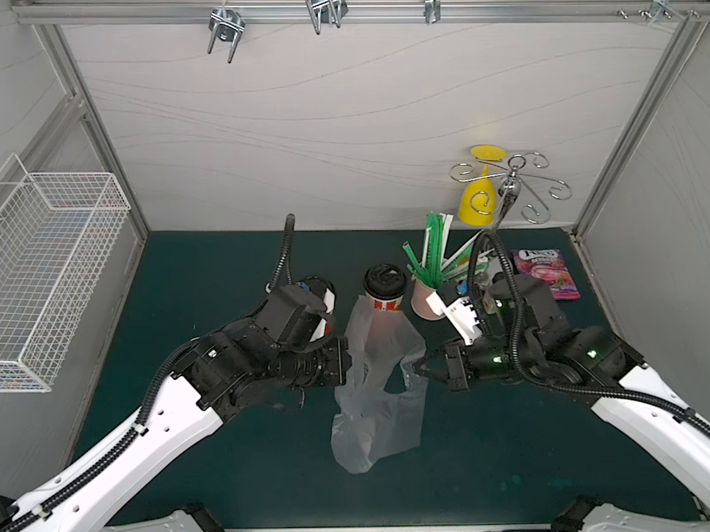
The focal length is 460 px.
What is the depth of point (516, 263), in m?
1.155
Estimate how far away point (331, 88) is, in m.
0.962
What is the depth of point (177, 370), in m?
0.470
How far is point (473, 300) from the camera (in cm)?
63.4
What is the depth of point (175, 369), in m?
0.471
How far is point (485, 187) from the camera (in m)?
1.057
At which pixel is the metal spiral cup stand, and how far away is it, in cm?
(514, 181), 92.5 cm
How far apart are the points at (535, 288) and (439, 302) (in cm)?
14.6
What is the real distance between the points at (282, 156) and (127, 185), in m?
0.391
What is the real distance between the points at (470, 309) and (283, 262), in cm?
28.0
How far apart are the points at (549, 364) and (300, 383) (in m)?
0.293
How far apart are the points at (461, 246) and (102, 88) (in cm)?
82.6
